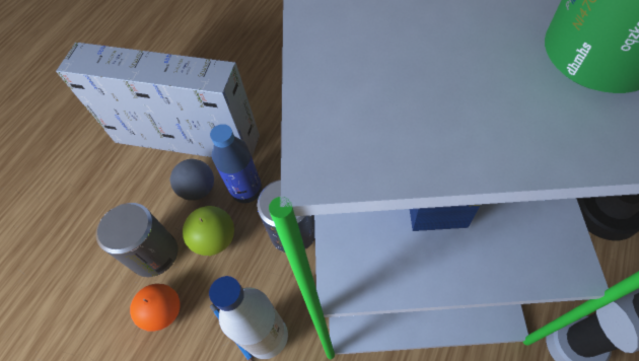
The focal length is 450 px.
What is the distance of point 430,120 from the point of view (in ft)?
0.775

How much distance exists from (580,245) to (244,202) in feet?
1.619

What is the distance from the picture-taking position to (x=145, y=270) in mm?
669

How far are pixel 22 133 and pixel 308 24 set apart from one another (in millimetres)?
782

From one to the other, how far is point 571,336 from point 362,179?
1.634 ft

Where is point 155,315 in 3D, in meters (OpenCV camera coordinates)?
(-0.216, 0.179, 0.618)

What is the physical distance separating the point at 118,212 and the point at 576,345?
2.046 feet

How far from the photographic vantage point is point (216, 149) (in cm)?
63.7

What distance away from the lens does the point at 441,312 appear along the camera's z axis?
628mm

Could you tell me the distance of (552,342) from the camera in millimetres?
586

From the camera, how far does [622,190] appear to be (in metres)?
0.215

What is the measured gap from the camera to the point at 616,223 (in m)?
0.645

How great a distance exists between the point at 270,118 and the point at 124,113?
24.0cm

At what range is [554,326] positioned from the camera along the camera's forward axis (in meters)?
0.512

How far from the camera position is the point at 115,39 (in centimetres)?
95.9

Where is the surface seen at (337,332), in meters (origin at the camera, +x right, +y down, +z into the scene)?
(0.025, 0.209, 0.627)

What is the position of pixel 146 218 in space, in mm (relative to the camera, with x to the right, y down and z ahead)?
(-231, 51, 624)
